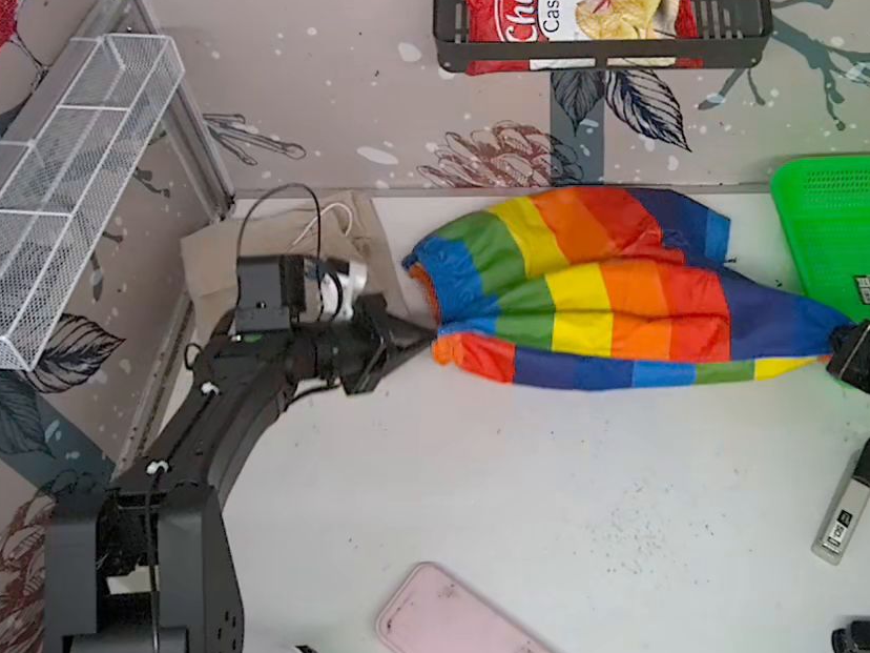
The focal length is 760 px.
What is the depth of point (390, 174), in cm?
127.0
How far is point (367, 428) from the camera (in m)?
0.978
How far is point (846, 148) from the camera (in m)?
1.259
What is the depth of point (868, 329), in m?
0.732
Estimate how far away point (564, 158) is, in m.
1.257
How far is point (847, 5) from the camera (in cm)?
105.6
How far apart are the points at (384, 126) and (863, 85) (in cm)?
74.1
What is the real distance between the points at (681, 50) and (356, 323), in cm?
50.2
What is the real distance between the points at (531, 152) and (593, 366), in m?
0.496
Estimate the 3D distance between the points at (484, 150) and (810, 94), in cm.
51.6
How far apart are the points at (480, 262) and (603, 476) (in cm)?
33.6
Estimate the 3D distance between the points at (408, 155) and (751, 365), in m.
0.671
